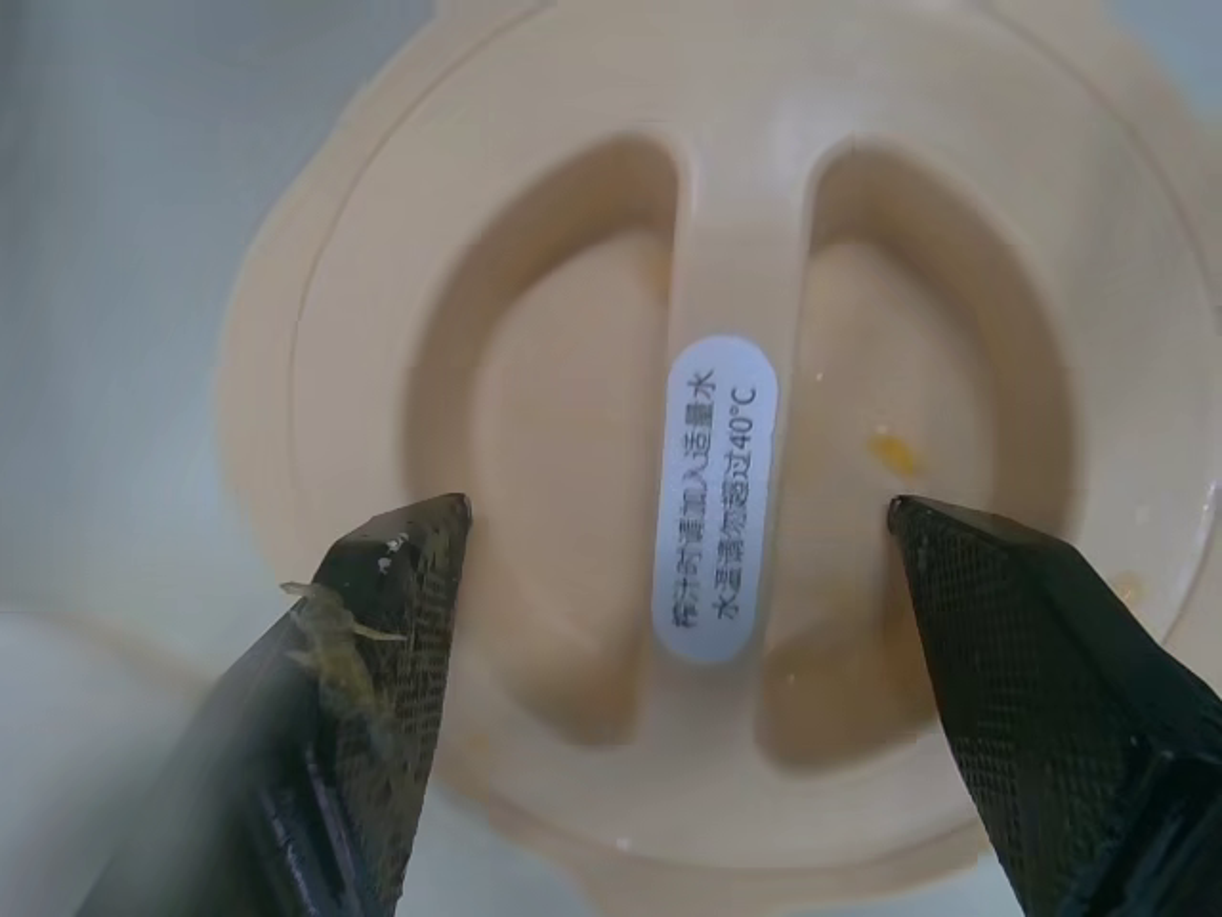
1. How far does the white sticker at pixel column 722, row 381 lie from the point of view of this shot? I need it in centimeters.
approximately 8.9 cm
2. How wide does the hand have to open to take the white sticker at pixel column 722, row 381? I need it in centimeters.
approximately 1.3 cm
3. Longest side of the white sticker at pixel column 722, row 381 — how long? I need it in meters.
approximately 0.041 m
